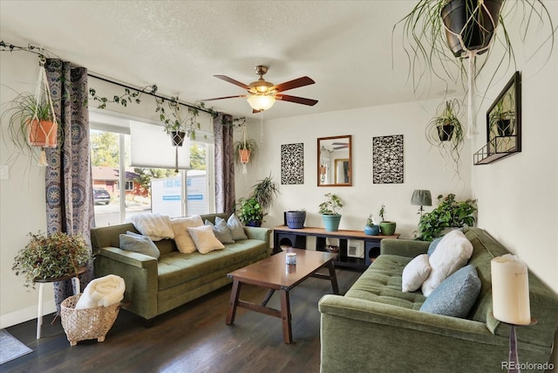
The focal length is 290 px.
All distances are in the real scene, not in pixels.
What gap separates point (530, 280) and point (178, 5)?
2619 mm

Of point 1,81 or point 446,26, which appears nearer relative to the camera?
point 446,26

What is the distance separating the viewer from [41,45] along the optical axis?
260 cm

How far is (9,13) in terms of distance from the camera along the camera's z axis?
2109 mm

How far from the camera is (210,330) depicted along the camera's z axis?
255 centimetres

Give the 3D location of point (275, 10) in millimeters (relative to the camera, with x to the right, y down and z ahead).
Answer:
(-28, -1237, 2070)

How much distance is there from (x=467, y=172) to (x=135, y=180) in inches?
176

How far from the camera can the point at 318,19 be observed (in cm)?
218

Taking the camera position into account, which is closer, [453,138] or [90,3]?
[90,3]

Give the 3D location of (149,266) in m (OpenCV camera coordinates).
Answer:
(-1.15, 0.71, 2.60)

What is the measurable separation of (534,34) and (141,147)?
155 inches

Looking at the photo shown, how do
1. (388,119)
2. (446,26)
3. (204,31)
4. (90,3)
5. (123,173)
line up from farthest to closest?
(388,119)
(123,173)
(204,31)
(90,3)
(446,26)

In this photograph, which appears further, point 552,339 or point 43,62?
point 43,62

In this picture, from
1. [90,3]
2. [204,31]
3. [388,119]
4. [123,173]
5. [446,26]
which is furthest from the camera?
[388,119]

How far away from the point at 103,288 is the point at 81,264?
402 mm

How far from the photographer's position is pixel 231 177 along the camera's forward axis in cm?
516

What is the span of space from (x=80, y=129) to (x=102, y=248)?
4.09 feet

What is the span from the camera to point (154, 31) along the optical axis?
235cm

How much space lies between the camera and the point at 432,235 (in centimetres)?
355

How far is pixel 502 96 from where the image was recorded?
2.09 metres

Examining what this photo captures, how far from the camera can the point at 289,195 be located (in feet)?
17.3

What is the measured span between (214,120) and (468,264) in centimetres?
409

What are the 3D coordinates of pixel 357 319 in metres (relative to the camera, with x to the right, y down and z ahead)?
(0.43, 0.71, 1.58)
